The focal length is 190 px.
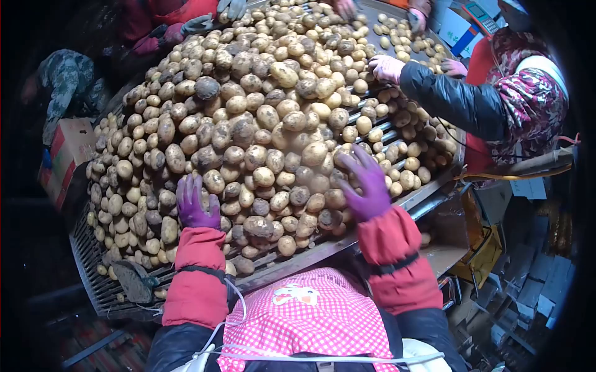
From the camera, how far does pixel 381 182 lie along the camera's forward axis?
1.055ft

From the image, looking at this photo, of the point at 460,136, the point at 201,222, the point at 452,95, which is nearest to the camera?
the point at 452,95

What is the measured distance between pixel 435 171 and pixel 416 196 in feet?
0.368

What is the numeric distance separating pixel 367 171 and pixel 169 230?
50.6 centimetres

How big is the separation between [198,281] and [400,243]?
1.233 feet

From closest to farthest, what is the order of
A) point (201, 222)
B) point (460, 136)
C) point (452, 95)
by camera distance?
point (452, 95), point (201, 222), point (460, 136)

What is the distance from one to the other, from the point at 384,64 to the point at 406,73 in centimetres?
7.7

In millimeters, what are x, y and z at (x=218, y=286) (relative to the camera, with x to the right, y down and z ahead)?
(-156, 197, 332)

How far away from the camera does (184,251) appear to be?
1.165ft

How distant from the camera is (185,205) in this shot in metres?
0.391

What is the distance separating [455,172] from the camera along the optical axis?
430 millimetres

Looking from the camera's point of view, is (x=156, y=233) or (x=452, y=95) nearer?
(x=452, y=95)

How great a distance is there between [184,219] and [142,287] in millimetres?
440

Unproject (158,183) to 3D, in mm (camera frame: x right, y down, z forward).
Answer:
(-356, -16, 408)

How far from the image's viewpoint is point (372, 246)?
308mm

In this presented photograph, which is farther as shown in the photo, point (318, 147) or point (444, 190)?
point (444, 190)

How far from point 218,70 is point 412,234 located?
1.767ft

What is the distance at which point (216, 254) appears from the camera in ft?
1.240

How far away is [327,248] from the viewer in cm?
44.7

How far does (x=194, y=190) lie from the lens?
0.387m

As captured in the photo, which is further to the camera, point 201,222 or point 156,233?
point 156,233

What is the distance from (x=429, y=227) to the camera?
0.623 m

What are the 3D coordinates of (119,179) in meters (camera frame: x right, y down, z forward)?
(-0.510, -0.030, 0.381)
